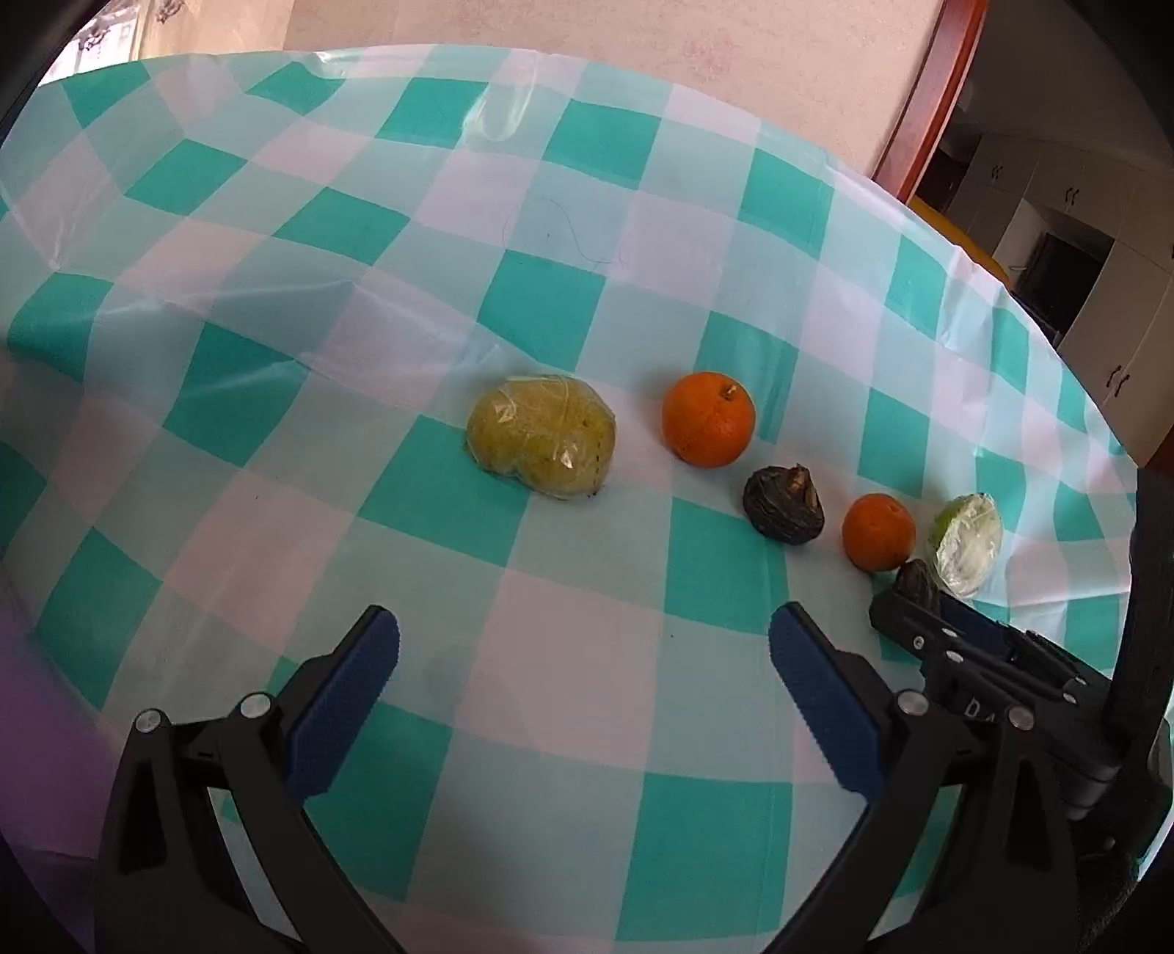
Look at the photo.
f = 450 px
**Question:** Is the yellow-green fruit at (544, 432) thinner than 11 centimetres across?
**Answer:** Yes

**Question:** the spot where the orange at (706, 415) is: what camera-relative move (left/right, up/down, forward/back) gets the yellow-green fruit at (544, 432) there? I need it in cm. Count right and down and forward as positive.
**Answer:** [6.8, -1.0, 2.3]

